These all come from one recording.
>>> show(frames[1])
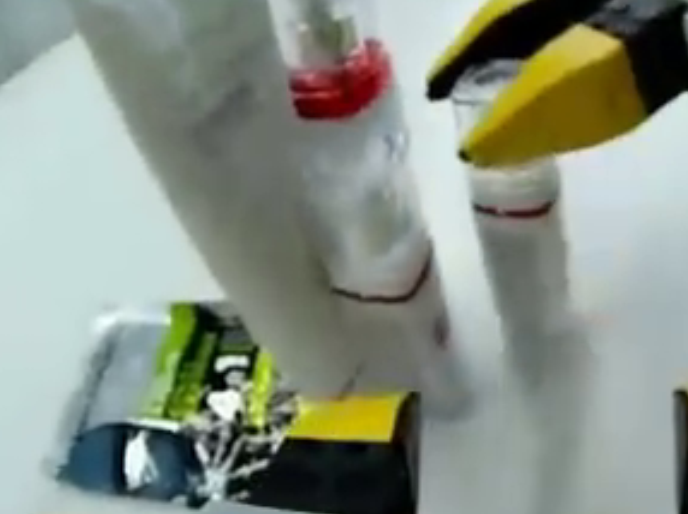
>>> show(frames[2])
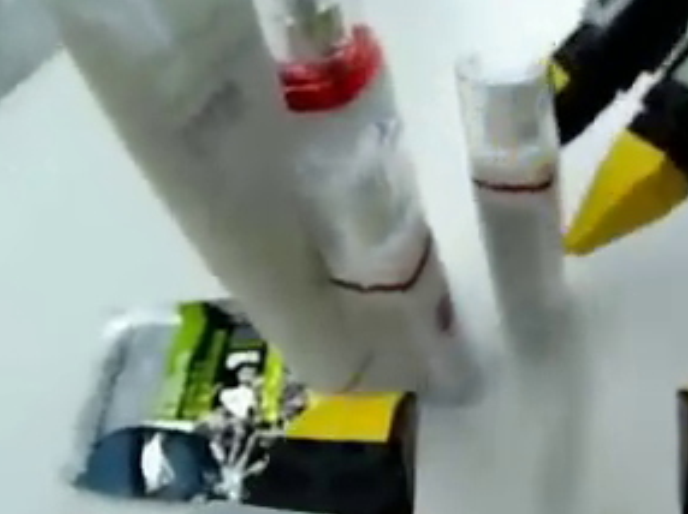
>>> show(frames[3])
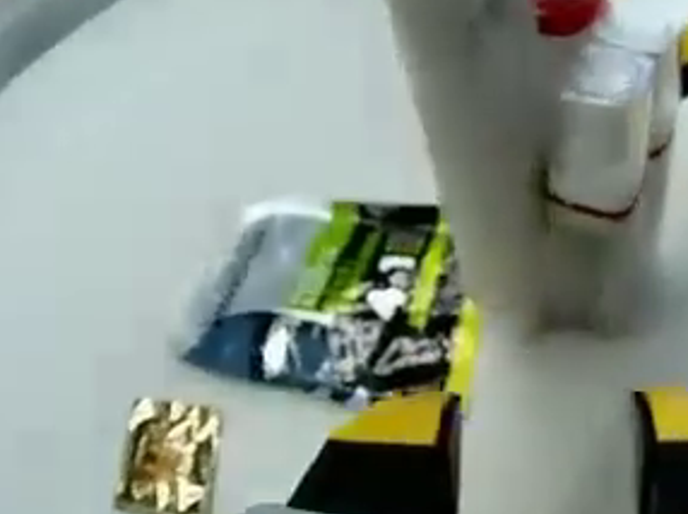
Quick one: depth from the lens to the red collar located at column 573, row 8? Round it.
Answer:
about 13 centimeters
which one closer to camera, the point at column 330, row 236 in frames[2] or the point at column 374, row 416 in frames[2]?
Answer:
the point at column 374, row 416 in frames[2]
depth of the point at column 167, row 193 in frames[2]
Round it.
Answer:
about 11 centimeters
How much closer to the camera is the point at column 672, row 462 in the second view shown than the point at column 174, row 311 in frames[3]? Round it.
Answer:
14 centimeters
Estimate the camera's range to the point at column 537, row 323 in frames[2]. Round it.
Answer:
about 21 centimeters
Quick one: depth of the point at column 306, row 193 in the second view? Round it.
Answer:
about 14 centimeters
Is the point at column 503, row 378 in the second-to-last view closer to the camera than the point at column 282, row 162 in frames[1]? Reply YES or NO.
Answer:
NO
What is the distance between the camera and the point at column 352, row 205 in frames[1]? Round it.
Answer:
about 13 centimeters
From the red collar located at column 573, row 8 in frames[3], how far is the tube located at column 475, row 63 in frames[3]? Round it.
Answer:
about 5 centimeters
